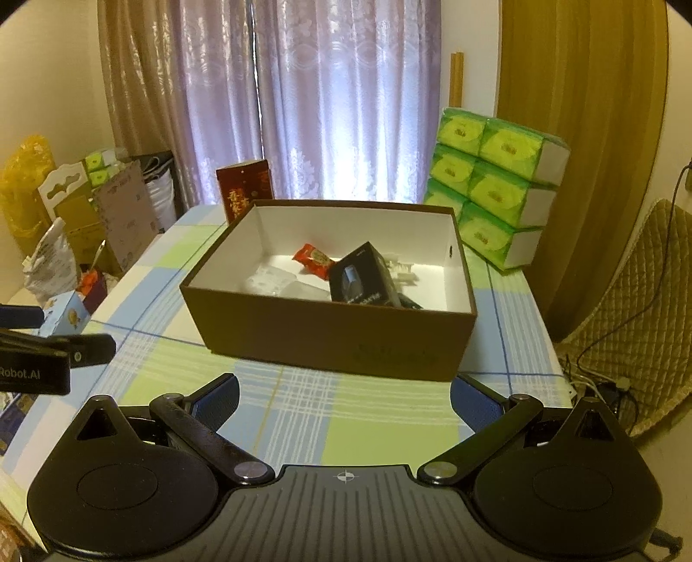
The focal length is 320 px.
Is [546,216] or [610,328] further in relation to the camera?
[610,328]

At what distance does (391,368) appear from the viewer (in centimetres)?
37.8

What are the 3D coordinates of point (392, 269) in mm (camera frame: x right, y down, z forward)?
(73, -46, 495)

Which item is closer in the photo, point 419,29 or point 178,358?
point 178,358

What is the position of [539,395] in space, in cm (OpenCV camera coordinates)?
(25.1, 12.5, 35.1)

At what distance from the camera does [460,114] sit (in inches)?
21.03

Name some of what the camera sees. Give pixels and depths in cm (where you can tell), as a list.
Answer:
- dark red gift bag (245, 190): 57.1 cm
- red snack packet (315, 260): 53.5 cm
- quilted chair (634, 308)
- black product box (359, 277): 43.4 cm
- clear plastic tray (270, 279)
- brown open box (329, 342): 36.2 cm

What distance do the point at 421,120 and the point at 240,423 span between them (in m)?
1.390

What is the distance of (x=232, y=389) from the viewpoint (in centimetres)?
11.7

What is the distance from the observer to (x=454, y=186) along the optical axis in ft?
1.944

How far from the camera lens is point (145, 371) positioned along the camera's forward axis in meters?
0.400

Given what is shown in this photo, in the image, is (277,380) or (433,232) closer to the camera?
(277,380)

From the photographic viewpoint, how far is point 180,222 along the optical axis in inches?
29.07

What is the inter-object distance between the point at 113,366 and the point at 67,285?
88.2 cm

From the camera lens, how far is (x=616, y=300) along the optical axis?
64.7cm

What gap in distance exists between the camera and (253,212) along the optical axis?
537mm

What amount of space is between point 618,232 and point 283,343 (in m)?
0.923

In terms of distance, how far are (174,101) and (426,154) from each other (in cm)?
128.8
